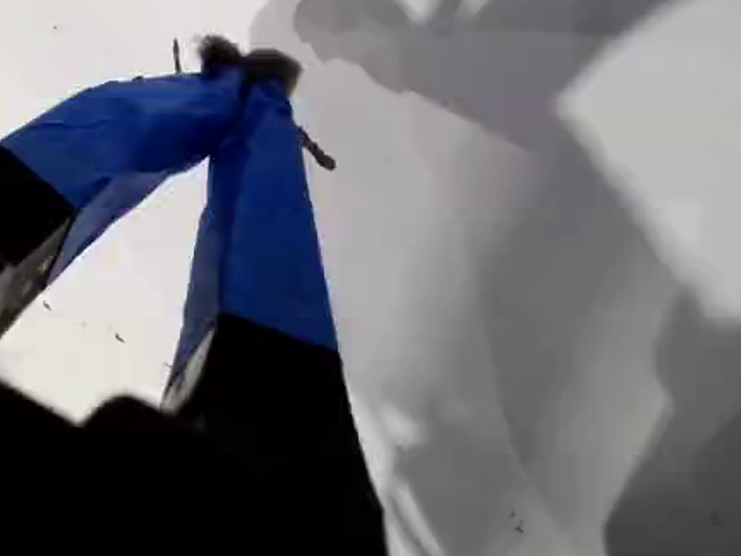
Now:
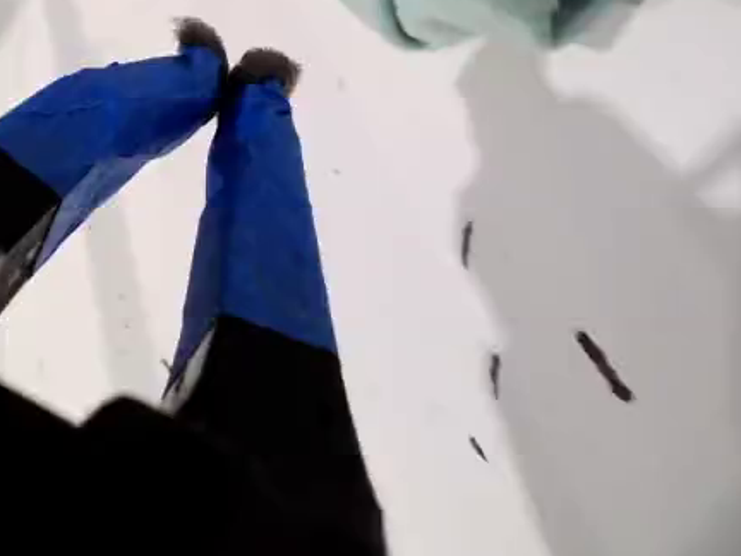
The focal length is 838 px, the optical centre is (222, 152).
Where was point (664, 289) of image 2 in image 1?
[293, 31]
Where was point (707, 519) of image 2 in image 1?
[384, 234]
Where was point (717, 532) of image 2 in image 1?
[395, 243]
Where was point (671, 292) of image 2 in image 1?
[299, 32]
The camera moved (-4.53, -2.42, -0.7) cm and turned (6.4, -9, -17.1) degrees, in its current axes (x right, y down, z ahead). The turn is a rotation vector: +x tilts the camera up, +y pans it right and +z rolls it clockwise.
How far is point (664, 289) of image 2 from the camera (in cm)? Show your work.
In image 1: (293, 31)
Lens distortion: small
Corrected for the turn = (293, 31) rotated by (-6.4, 9, 17.1) degrees = (445, 169)
Disparity in x = 445 − 664 = -219 px
Pixels from centre = 445 − 222 = 223 px
Depth = (focal length × move right − pixels from centre × move ahead) ÷ disparity = (838 × (-4.53) − 223 × (-0.7)) ÷ (-219) = (-3796.14 − (-156.1)) ÷ (-219) = -3640.04 ÷ (-219) = 16.6 cm
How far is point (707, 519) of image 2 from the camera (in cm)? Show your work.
In image 1: (384, 234)
Lens distortion: small
Corrected for the turn = (384, 234) rotated by (-6.4, 9, 17.1) degrees = (481, 402)
Disparity in x = 481 − 707 = -226 px
Pixels from centre = 481 − 222 = 259 px
Depth = (focal length × move right − pixels from centre × move ahead) ÷ disparity = (838 × (-4.53) − 259 × (-0.7)) ÷ (-226) = (-3796.14 − (-181.3)) ÷ (-226) = -3614.84 ÷ (-226) = 16.0 cm
